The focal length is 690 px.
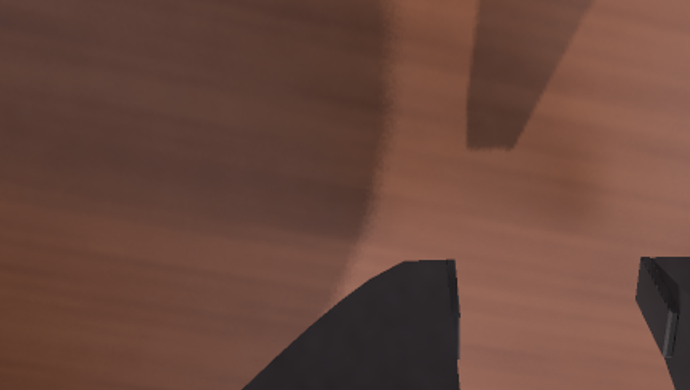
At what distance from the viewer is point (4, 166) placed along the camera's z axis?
0.395ft

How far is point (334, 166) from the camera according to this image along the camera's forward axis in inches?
4.61

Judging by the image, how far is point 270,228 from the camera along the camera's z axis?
12.3 cm

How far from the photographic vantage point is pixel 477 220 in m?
0.121

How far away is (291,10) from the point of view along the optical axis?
0.345ft

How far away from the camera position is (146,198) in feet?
0.400

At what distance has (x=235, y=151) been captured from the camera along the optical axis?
0.117 m

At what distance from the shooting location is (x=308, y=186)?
0.391 feet
